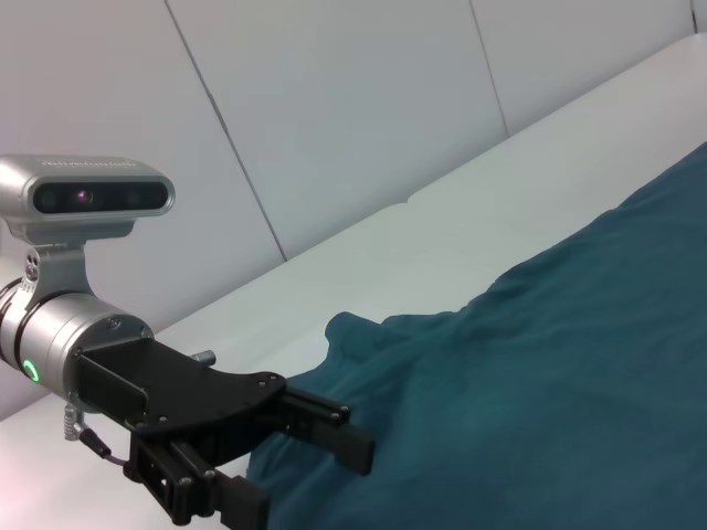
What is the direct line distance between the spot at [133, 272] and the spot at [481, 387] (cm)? 50.7 centimetres
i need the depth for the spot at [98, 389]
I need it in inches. 13.9 inches
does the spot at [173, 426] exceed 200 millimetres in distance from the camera yes
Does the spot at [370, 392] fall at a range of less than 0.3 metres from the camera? no
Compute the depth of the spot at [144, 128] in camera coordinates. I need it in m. 0.778 metres
